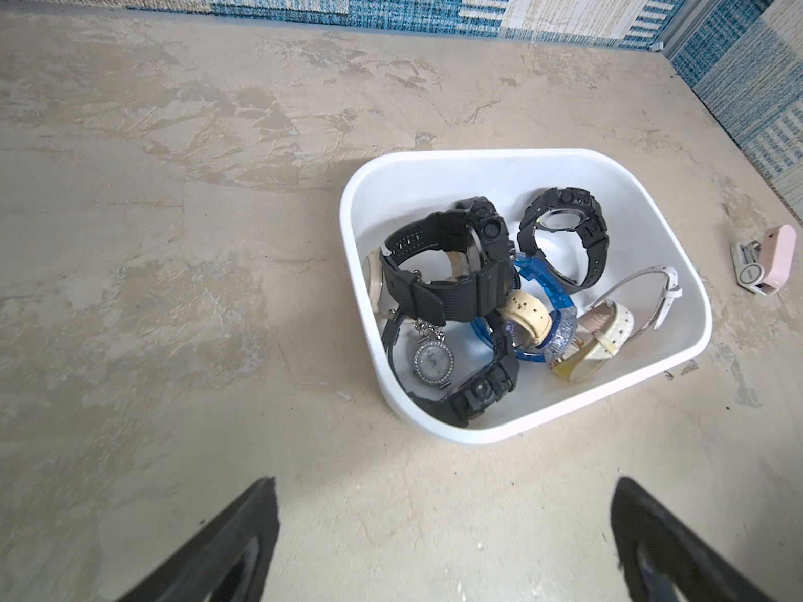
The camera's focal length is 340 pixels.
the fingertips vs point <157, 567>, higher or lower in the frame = higher
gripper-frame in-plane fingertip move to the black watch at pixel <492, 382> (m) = 0.024 to the right and 0.030 down
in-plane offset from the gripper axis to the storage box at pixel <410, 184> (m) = 0.024 to the left and 0.048 up
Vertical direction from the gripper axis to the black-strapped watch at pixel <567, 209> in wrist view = up
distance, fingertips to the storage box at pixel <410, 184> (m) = 0.182
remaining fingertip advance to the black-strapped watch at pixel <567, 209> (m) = 0.209
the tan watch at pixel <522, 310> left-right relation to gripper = right
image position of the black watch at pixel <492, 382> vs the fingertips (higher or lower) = higher
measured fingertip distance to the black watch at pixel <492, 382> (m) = 0.088
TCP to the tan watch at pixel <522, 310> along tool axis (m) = 0.113
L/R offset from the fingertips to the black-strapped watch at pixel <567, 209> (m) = 0.095 to the right
